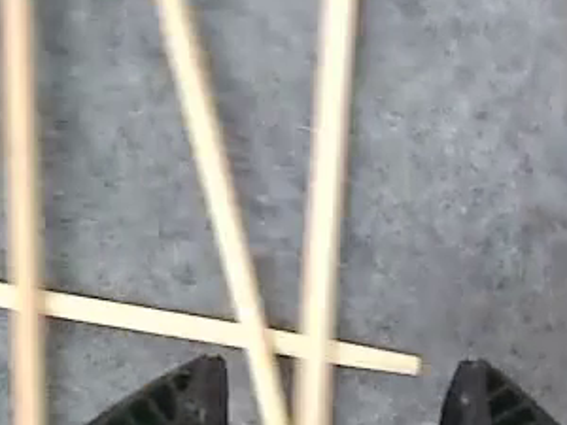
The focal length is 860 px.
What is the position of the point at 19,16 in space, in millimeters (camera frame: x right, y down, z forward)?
(-59, -44, 195)

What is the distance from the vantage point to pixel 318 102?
200mm

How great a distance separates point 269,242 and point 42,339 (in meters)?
0.058

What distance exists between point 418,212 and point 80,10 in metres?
0.091

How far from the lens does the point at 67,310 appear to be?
20.0cm

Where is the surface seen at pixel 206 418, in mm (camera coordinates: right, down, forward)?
(-11, 28, 117)

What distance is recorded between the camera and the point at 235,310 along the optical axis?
20.3 cm

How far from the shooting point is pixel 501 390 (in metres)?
0.120

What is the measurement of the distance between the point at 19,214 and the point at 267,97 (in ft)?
0.208

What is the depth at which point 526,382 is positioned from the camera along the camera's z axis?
8.24 inches

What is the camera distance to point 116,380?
204 millimetres

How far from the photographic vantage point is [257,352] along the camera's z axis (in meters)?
0.199

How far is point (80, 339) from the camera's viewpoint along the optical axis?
20.2 cm

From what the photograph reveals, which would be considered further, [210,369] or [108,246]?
[108,246]

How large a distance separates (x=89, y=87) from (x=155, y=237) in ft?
0.123

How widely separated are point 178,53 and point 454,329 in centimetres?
9.2

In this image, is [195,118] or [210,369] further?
[195,118]

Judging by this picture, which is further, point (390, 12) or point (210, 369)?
point (390, 12)

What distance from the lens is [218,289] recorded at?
8.00 inches

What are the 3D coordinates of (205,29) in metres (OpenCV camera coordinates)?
(-0.018, -0.042, 0.198)
